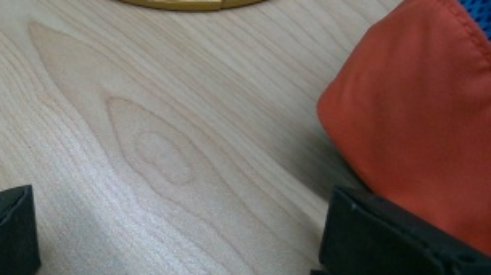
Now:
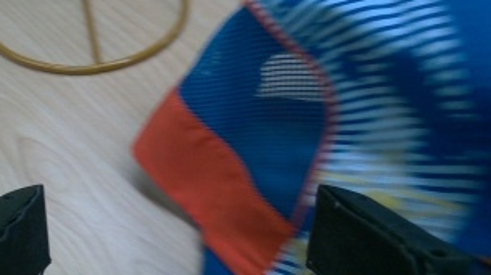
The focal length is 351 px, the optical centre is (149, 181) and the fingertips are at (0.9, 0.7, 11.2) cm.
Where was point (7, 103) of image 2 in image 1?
[86, 47]
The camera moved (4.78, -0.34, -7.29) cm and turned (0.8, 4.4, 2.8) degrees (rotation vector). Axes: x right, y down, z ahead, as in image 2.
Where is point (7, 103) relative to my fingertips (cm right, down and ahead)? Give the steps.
Same point in image 1: (86, 47)
Lens distortion: small
Without the rotation = (86, 47) rotated by (-0.8, -4.4, -2.8) degrees = (52, 54)
Parallax in y = 54 - 103 = -49 px
Pixels from centre = 54 - 181 = -127 px
Depth = (focal length * move down - pixels from centre * move ahead) / parallax = (351 * (-0.34) - (-127) * (-7.29)) / (-49) = (-119.34 - 925.83) / (-49) = -1045.17 / (-49) = 21.3 cm
Right of the camera = (x - centre x) * depth / focal length = (7 - 149) * 21.3 / 351 = -8.6 cm
Down from the camera = (y - centre y) * depth / focal length = (103 - 181) * 21.3 / 351 = -4.7 cm
Offset = (right, down, depth) - fingertips = (-8.6, -4.7, 21.3) - (0.9, 0.7, 11.2) = (-9.5, -5.4, 10.1) cm
Would the fingertips close on that exact spot? no
